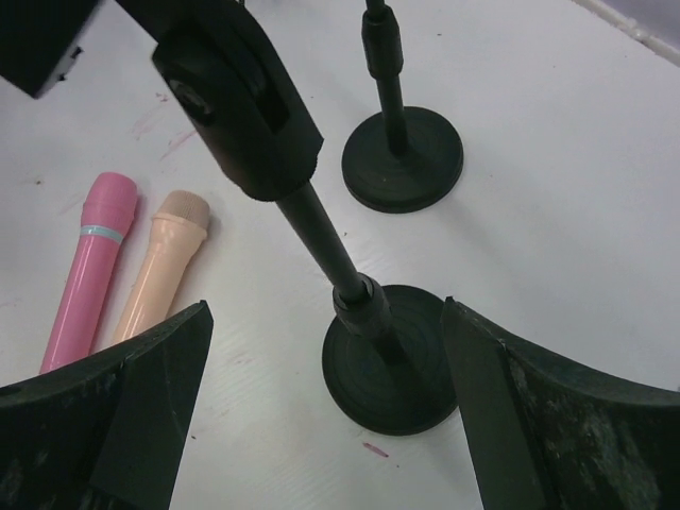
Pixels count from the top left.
finger-to-pink microphone at (109, 204) gap: 33.8 cm.
measured fingertip distance to the black stand at (402, 156): 25.0 cm.
